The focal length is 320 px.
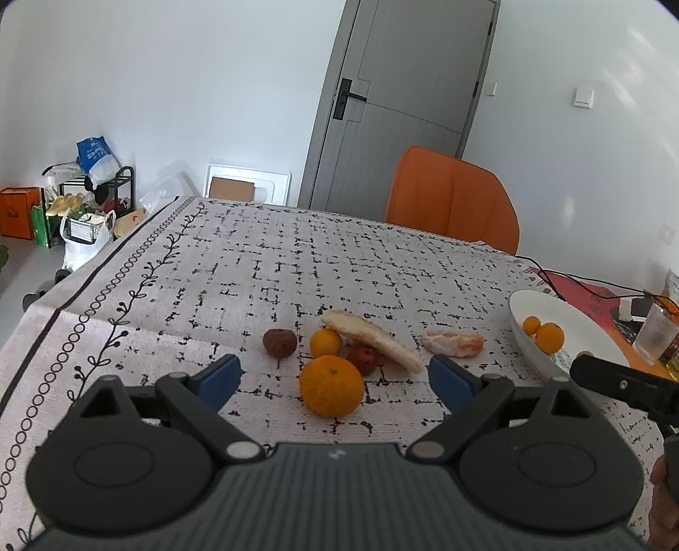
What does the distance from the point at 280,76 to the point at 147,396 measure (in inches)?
67.34

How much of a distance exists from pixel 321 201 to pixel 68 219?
1414 mm

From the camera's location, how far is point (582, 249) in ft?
2.80

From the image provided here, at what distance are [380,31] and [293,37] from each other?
459 millimetres

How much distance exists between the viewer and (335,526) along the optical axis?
4.0cm

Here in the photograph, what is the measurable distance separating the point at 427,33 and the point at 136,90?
165.1 cm

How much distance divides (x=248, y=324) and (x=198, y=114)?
5.332 ft

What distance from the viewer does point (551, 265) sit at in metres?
1.00

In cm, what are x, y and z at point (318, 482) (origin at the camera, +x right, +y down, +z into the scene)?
(-0.3, 3.7, 5.0)

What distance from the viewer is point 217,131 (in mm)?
1469

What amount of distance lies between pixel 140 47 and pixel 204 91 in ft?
1.75

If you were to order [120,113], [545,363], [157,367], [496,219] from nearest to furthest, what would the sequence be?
[157,367], [545,363], [496,219], [120,113]

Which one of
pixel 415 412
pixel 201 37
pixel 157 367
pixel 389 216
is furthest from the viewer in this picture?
pixel 201 37

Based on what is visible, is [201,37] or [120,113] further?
[120,113]

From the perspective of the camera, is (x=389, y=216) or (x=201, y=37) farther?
(x=201, y=37)

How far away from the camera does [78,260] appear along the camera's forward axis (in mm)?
1203

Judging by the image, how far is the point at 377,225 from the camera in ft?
1.83

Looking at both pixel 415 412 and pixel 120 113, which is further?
pixel 120 113

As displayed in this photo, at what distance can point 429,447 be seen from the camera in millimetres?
60

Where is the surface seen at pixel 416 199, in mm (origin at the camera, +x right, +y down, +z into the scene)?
(205, -215, 774)

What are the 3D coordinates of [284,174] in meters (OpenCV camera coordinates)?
(-0.289, -0.595, 1.643)

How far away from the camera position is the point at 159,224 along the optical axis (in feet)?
1.24

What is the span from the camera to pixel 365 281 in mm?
359
